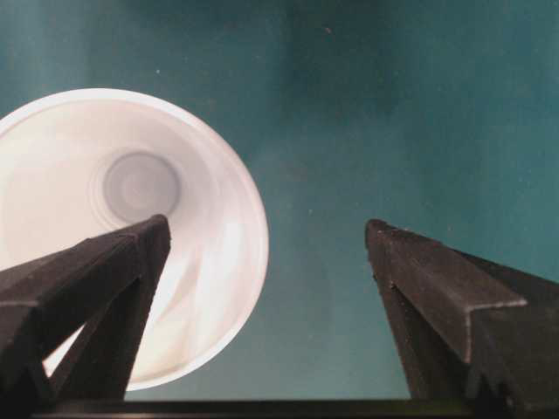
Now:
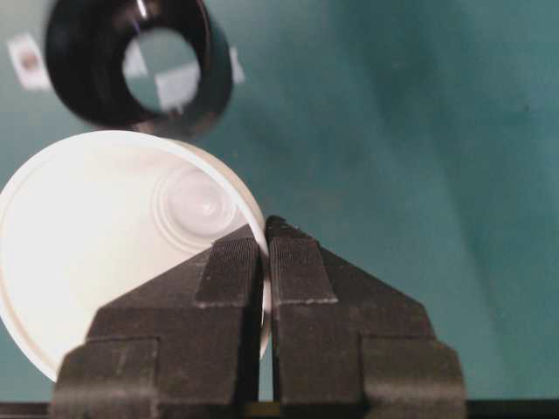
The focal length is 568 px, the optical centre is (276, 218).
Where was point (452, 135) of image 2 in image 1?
[486, 108]
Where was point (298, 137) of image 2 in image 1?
[267, 58]
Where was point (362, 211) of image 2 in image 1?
[336, 191]
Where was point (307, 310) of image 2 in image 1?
on the gripper
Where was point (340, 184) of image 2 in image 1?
[313, 145]
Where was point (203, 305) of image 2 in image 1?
on the gripper
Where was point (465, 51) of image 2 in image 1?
out of view
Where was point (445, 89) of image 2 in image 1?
[498, 37]
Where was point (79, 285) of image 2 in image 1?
out of view
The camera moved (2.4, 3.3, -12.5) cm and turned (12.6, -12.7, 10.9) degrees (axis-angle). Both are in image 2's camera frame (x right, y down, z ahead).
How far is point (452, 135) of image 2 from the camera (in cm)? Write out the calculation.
Same point in image 1: (486, 108)
Lens distortion: small
Without the rotation = (486, 108) rotated by (-12.6, 12.7, -10.9) degrees = (620, 176)
Shift in x = 620 - 452 = 168 px
Pixels from centre = 620 - 276 = 344 px
Depth = (focal length * move right - pixels from centre * move ahead) / shift = (568 * 2.4 - 344 * (-12.5)) / 168 = (1363.2 - (-4300)) / 168 = 5663.2 / 168 = 33.7 cm
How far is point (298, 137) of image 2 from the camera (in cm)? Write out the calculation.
Same point in image 1: (267, 58)
Lens distortion: small
Without the rotation = (267, 58) rotated by (-12.6, 12.7, -10.9) degrees = (374, 178)
Shift in x = 374 - 298 = 76 px
Pixels from centre = 374 - 276 = 98 px
Depth = (focal length * move right - pixels from centre * move ahead) / shift = (568 * 2.4 - 98 * (-12.5)) / 76 = (1363.2 - (-1225)) / 76 = 2588.2 / 76 = 34.1 cm
